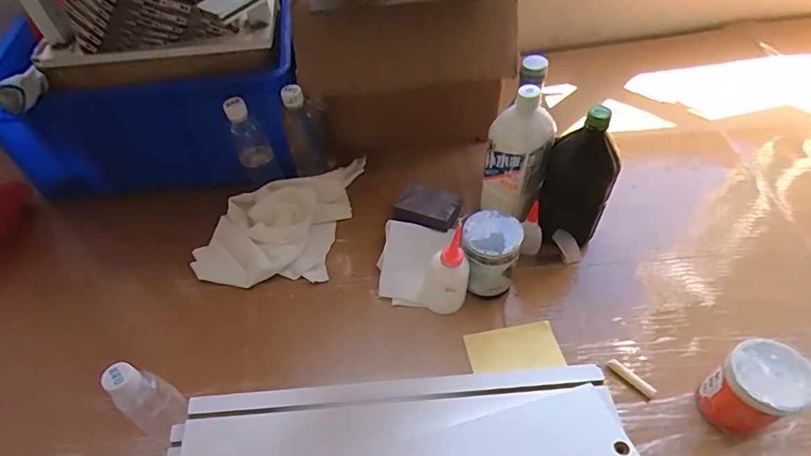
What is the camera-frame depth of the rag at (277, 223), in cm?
82.5
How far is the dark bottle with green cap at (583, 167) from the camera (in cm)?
69.0
